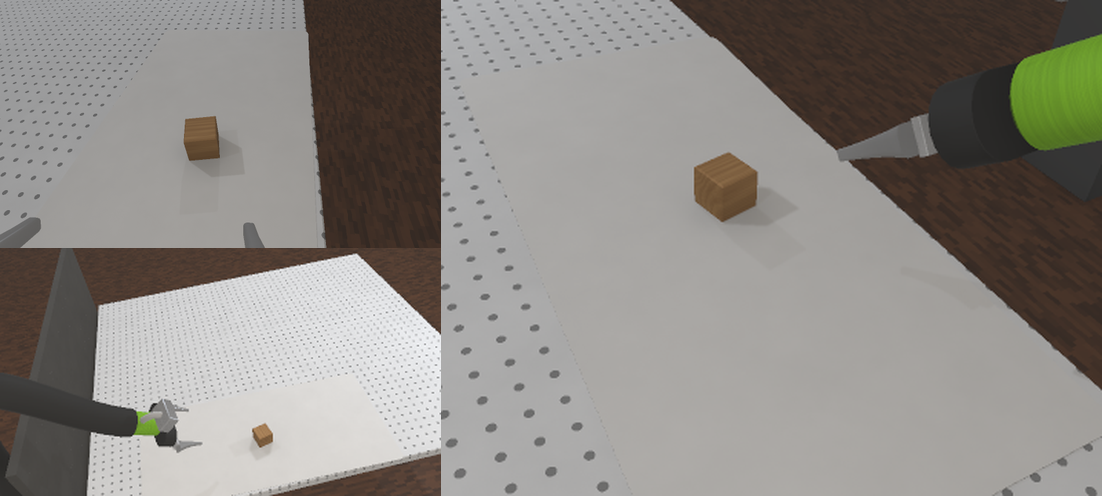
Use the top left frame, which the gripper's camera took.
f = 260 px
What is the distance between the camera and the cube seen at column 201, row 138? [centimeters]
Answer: 32.2 centimeters
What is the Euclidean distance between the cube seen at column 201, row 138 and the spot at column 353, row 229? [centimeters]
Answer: 79.4 centimeters
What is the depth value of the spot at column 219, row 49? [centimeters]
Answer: 54.1 centimeters
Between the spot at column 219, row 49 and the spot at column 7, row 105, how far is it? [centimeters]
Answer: 41.1 centimeters
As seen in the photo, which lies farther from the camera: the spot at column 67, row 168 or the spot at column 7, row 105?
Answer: the spot at column 7, row 105
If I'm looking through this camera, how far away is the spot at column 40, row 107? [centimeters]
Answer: 46.5 centimeters
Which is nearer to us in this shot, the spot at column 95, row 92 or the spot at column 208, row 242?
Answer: the spot at column 208, row 242
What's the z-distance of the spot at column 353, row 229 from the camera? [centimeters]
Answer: 87.1 centimeters
